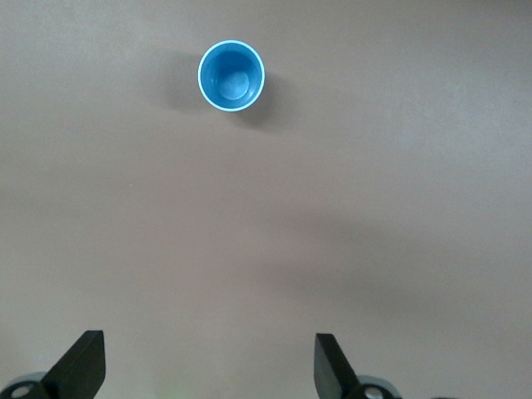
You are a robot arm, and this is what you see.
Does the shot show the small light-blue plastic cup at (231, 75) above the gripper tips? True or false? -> True
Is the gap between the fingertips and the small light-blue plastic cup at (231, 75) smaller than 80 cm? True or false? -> True
